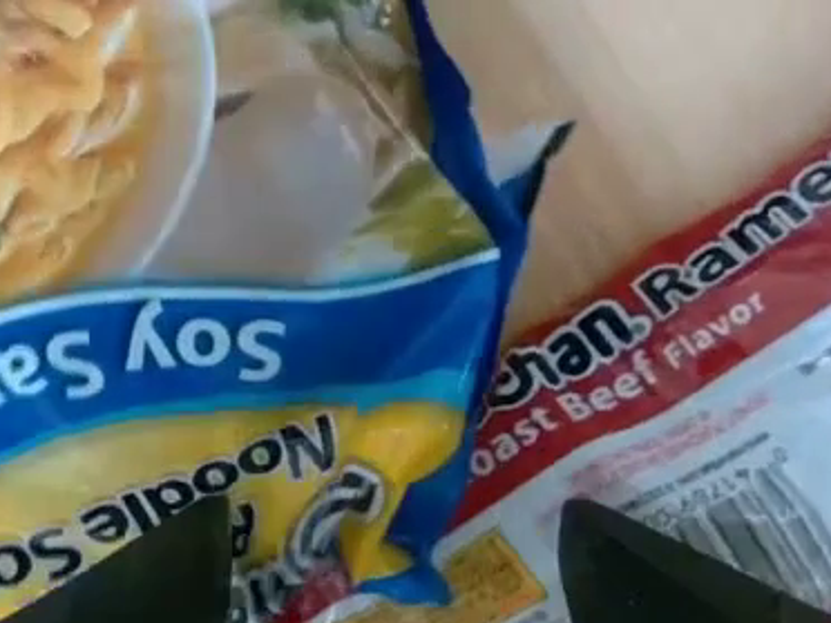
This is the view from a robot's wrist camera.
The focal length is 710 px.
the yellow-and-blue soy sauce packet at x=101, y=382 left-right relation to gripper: left
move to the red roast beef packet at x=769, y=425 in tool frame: right: 5.5 centimetres, then up: 1.5 centimetres, then forward: 0.3 centimetres
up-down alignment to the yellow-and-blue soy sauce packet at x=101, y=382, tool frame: up: 2.4 centimetres
